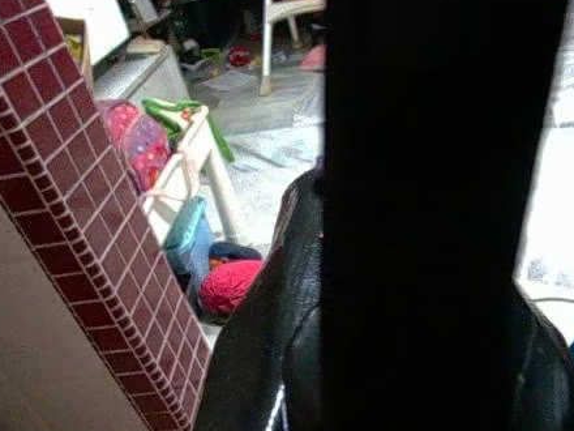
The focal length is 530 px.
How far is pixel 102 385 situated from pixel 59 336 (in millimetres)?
116

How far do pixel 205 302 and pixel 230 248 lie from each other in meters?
0.181

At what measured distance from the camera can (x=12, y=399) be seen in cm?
93.7

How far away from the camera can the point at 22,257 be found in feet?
2.406

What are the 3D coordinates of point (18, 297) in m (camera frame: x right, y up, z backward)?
(-0.374, -0.113, -0.783)

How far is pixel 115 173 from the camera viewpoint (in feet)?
2.653

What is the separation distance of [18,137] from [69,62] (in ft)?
0.524

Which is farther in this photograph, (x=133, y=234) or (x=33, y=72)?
(x=133, y=234)

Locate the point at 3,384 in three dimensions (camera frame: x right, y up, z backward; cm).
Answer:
(-46.0, -27.4, -91.8)

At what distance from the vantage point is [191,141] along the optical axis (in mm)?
1220

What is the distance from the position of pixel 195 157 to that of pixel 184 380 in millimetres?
483

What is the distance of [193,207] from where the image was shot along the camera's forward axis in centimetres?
135.8

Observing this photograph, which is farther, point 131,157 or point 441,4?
point 131,157

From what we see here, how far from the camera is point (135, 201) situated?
0.853 m

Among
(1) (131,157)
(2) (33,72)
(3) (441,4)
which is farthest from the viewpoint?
(1) (131,157)

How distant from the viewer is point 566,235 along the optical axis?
1.185 metres

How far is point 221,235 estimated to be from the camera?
153.2 cm

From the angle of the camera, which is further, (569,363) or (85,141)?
(85,141)

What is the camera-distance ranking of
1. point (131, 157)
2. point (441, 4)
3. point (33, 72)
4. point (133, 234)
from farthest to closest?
point (131, 157)
point (133, 234)
point (33, 72)
point (441, 4)

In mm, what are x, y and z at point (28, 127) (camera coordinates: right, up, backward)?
(-300, 103, -638)

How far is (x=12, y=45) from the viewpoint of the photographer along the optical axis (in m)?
0.630

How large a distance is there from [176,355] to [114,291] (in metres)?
0.205

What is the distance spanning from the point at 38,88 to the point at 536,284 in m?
0.998
